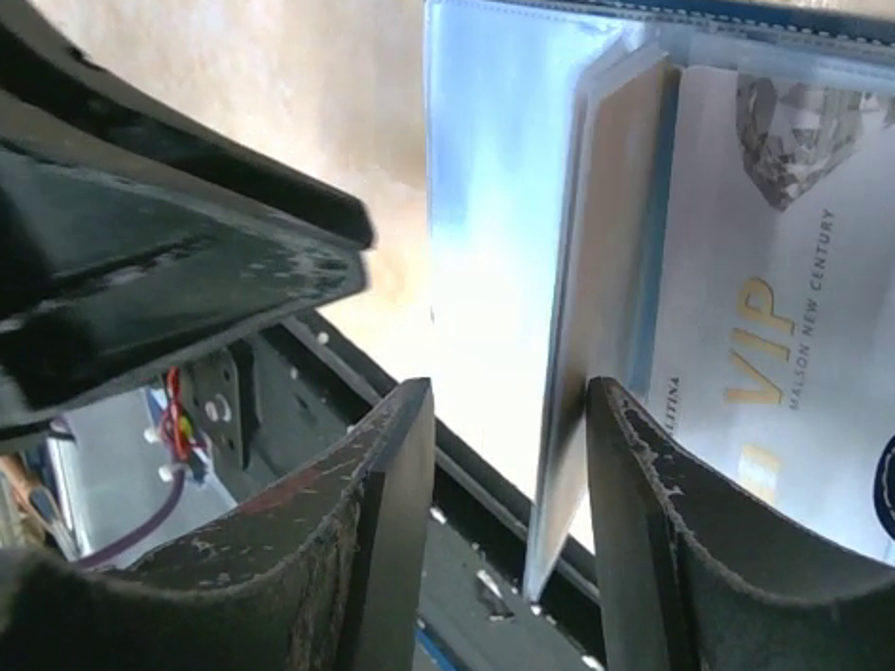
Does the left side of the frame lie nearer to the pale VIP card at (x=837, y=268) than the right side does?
No.
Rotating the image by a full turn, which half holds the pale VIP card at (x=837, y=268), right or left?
Right.
